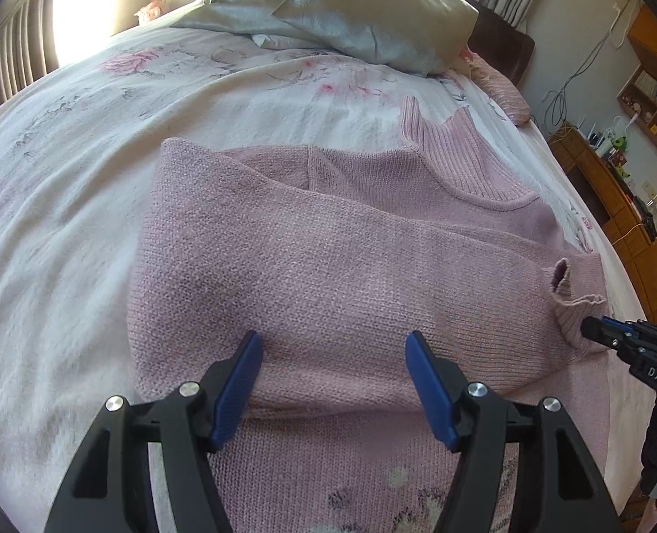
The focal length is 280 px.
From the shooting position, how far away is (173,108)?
0.612 ft

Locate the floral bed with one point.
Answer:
(64, 199)

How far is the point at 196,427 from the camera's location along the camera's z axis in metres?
0.061

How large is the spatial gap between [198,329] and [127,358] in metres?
0.050

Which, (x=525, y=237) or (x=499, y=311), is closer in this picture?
(x=499, y=311)

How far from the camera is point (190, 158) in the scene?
0.144 meters

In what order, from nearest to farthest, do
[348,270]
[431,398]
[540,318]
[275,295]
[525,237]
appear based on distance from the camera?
[431,398] < [275,295] < [348,270] < [540,318] < [525,237]

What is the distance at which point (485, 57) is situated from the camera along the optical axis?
1.042 metres

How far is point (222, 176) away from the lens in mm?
149

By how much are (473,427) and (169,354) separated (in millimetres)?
111

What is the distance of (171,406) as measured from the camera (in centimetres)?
6.4

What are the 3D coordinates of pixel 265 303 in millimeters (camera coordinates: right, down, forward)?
(-29, 17, 126)

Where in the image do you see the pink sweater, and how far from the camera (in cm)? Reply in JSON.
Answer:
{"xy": [332, 262], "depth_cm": 15.0}

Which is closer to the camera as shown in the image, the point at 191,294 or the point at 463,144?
the point at 191,294

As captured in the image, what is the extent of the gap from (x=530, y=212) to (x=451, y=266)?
0.539ft

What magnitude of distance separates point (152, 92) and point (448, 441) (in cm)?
35.0

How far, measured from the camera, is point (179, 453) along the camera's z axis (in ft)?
0.157

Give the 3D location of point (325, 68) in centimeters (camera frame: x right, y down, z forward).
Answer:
(-0.6, -30.0, 33.6)

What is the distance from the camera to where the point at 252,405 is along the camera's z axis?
10.2cm
